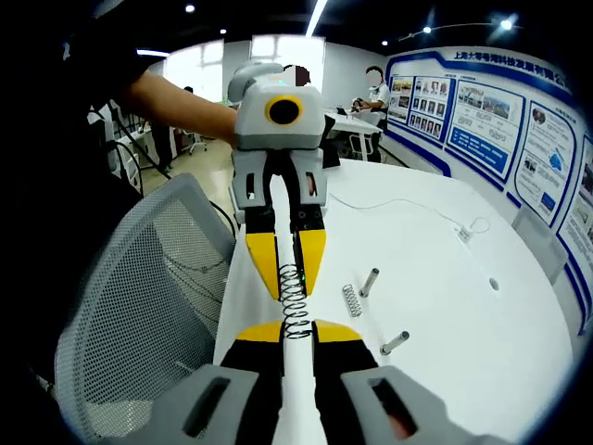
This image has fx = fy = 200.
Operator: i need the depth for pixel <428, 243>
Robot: Approximately 39.3 centimeters.
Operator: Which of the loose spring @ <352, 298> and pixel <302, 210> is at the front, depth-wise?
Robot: Pixel <302, 210>.
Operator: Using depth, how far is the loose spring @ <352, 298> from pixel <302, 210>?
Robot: Approximately 18.6 centimeters.
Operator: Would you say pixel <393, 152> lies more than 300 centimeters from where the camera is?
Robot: Yep.
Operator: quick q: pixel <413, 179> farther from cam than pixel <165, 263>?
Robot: Yep.
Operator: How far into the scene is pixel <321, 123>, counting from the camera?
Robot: Approximately 14.5 centimeters.
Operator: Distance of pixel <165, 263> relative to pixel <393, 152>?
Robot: Approximately 451.0 centimeters.
